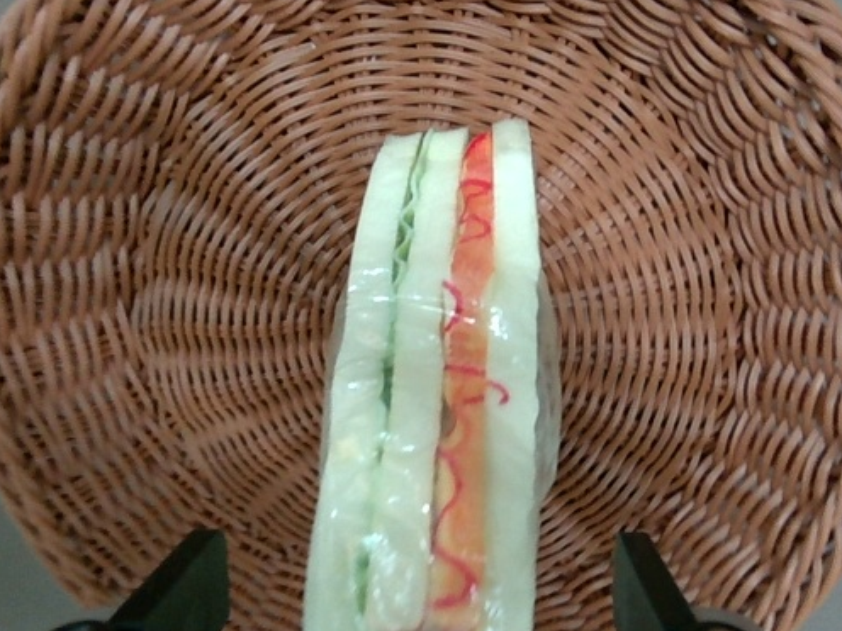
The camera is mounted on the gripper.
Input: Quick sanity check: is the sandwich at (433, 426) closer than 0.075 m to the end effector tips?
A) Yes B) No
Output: A
